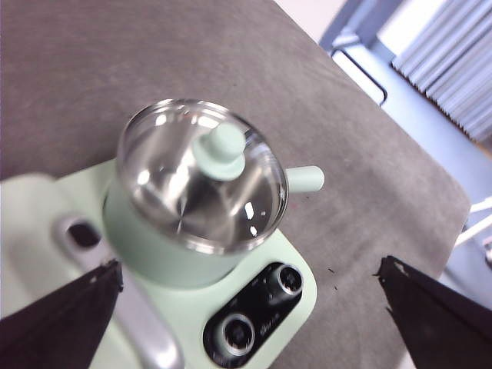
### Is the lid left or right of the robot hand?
left

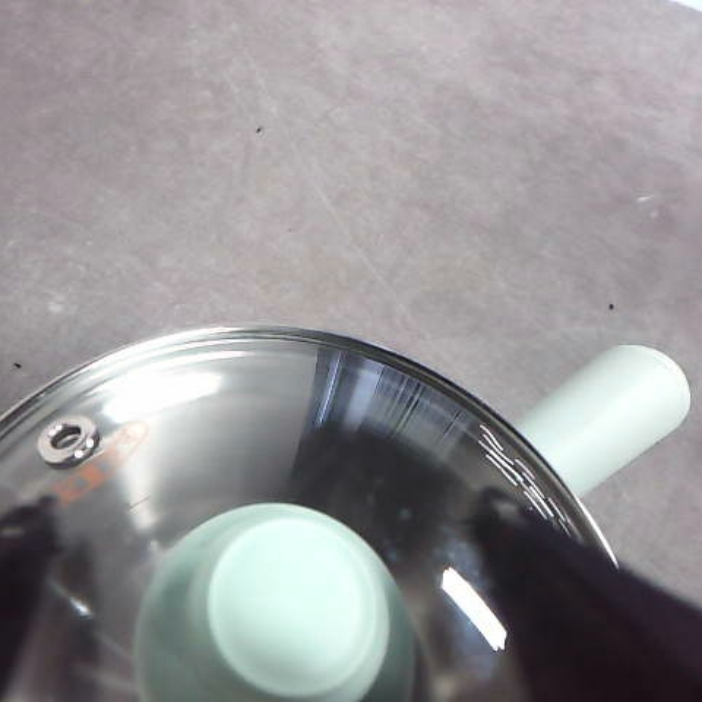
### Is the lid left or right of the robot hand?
left

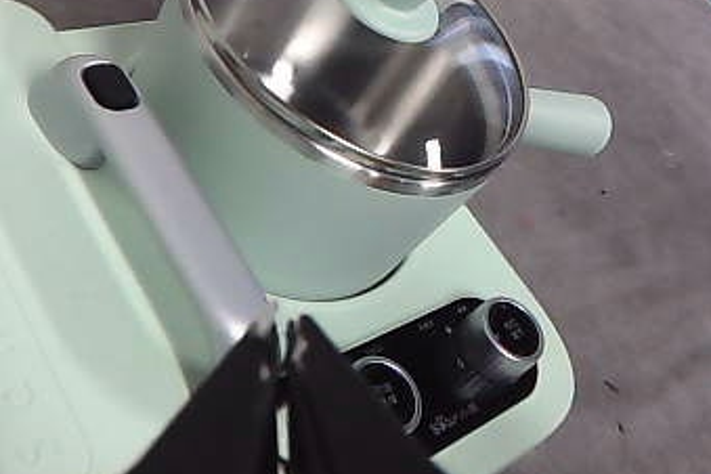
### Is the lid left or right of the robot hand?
right

